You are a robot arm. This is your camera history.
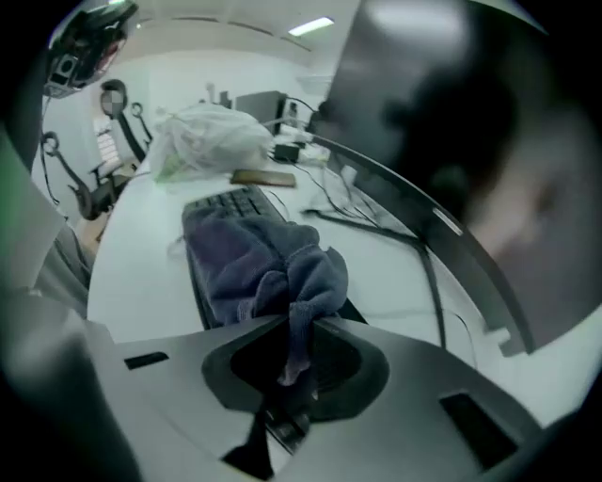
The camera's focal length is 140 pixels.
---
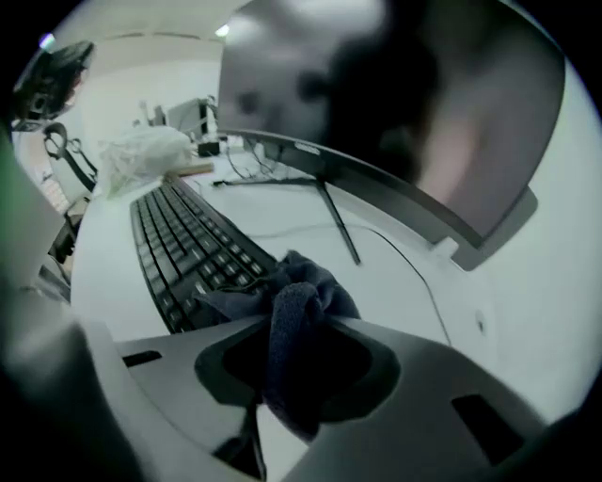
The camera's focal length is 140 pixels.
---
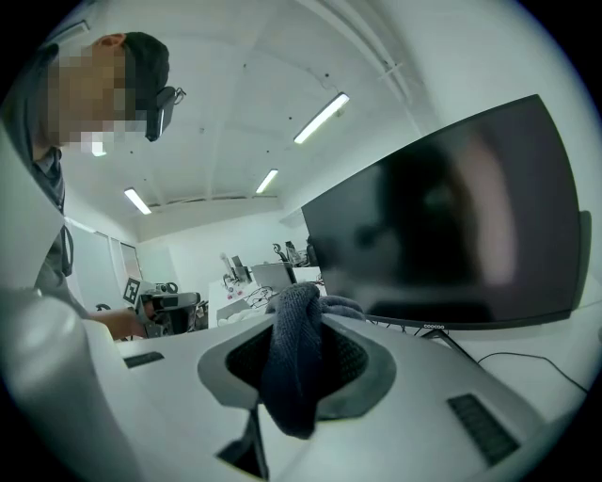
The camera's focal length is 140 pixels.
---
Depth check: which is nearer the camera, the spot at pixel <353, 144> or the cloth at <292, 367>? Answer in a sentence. It looks like the cloth at <292, 367> is nearer.
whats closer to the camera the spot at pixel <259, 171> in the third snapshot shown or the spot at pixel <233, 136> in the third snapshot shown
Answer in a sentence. I'd say the spot at pixel <233, 136> in the third snapshot shown.
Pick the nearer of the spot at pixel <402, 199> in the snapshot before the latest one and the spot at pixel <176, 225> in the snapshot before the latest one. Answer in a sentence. The closer one is the spot at pixel <176, 225> in the snapshot before the latest one.
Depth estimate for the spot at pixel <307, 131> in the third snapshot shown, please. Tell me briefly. Close to 201.3 cm.
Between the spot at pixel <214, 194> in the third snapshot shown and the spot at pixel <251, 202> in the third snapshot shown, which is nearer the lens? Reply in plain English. The spot at pixel <214, 194> in the third snapshot shown, I think.
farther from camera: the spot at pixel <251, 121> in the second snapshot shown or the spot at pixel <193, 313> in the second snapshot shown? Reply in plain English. Looks like the spot at pixel <251, 121> in the second snapshot shown.
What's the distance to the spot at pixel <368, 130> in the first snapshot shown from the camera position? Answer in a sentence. I'd estimate 18.1 cm.
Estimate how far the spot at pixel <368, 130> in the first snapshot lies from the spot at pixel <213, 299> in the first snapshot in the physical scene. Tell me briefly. 30.7 cm
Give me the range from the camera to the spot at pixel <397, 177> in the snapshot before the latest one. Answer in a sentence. The camera is 15.4 cm from the spot at pixel <397, 177> in the snapshot before the latest one.
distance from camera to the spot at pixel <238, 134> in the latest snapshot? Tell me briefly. Close to 218.4 cm.
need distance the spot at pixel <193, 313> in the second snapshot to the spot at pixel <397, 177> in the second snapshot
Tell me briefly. 27.7 cm
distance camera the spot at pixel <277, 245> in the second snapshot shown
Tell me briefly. About 20.3 cm.
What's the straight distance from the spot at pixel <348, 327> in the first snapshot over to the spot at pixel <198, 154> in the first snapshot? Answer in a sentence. It's about 40.0 cm.
